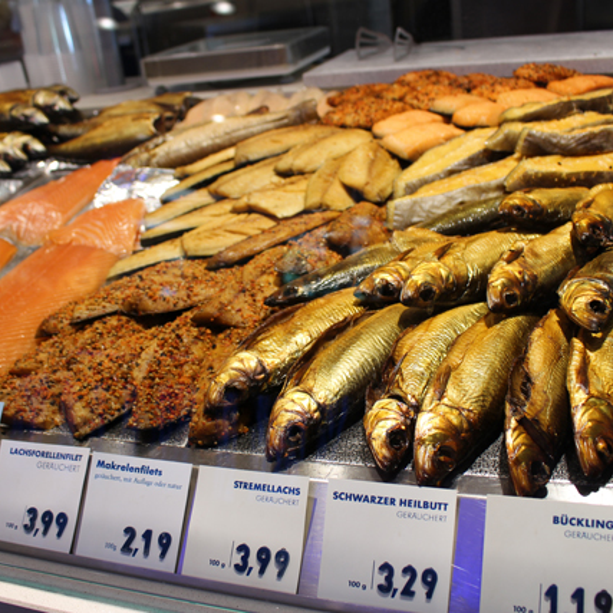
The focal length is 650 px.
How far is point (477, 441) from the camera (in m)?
0.476
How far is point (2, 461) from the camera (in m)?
0.552
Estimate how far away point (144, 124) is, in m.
1.170
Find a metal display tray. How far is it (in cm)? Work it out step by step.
Location: (237, 56)
Endpoints: (142, 71), (329, 43)
Size in the image = √((329 − 142)² + (71 − 43)²) = 189 px
Real size ≈ 36.0 cm
Depth = focal length × real size ÷ size in the image = 650 × 36.0 ÷ 189 = 123.8 cm
